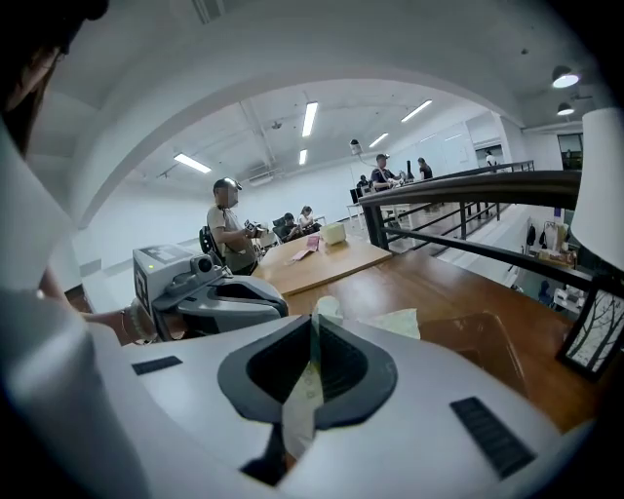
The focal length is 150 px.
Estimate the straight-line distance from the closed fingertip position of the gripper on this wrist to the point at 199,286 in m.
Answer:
0.13

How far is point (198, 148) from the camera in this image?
8.535ft

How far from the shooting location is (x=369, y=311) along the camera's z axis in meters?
0.39

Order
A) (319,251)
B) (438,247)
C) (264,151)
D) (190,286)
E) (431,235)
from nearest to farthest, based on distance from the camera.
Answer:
(190,286) < (431,235) < (319,251) < (438,247) < (264,151)

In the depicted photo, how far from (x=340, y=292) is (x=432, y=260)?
1.238ft

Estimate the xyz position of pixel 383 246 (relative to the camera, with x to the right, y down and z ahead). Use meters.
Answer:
(0.524, 0.004, 1.035)

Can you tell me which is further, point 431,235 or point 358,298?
point 431,235

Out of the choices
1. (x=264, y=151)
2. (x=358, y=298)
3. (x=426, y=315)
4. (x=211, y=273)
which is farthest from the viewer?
(x=264, y=151)

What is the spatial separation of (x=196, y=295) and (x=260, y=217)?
567.5 cm

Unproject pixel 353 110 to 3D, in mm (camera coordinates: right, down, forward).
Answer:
(1070, -3593, 3035)

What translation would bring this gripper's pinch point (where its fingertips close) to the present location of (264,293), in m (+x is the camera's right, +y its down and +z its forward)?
(-0.041, -0.005, 0.032)

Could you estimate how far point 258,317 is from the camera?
10.9 centimetres

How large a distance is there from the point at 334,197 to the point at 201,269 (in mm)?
5407

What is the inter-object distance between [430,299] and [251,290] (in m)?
0.43

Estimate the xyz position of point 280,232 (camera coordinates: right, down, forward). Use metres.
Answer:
(-0.680, -0.272, 2.996)

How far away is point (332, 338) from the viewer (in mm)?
80

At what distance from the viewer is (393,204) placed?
74.7 cm

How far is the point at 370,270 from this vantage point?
59.3 cm

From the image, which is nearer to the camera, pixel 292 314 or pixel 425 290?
pixel 425 290

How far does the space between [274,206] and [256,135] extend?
2.52m

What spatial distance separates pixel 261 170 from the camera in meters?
5.08

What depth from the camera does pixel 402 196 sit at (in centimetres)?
63.8

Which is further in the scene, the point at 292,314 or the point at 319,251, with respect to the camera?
the point at 319,251

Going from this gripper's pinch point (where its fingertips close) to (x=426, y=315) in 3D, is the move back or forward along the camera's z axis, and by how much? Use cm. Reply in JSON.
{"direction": "forward", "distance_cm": 18.2}

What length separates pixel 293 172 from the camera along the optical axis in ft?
16.77

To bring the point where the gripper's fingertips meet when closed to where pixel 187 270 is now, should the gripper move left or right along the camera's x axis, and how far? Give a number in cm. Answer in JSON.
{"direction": "left", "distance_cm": 14.5}

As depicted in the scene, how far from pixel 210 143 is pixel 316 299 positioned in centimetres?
418.9
